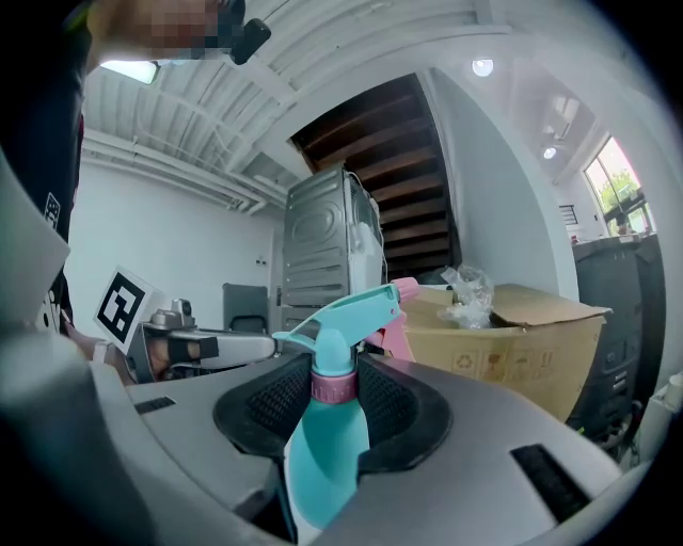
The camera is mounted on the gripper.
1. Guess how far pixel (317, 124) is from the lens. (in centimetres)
roughly 122.3 cm
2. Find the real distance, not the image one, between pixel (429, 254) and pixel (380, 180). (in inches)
roughly 45.7 in
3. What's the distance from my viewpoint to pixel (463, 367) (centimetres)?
roughly 25.4 cm
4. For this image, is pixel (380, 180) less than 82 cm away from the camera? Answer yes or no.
no
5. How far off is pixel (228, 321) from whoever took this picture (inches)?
roughly 64.0 in
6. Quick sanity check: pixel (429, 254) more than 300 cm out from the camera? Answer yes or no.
no
